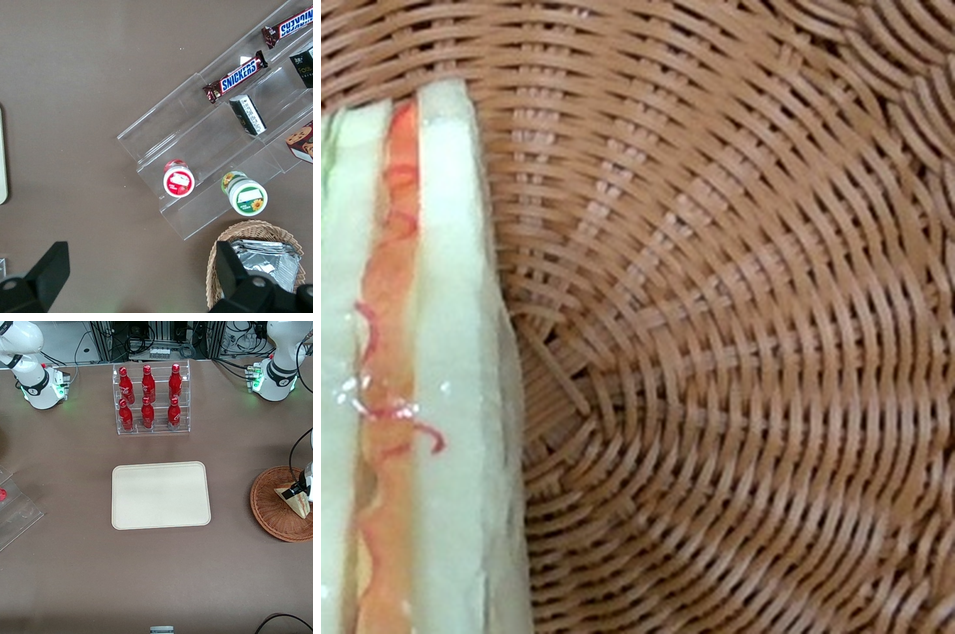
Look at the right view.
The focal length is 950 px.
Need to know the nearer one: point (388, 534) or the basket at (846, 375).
Point (388, 534).

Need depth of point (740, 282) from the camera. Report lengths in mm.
239 mm.

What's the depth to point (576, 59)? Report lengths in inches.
9.0 in.

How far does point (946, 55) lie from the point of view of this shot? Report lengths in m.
0.218 m.

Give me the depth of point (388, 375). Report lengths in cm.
16.4 cm.

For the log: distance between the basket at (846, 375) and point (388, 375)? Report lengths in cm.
12.2 cm.

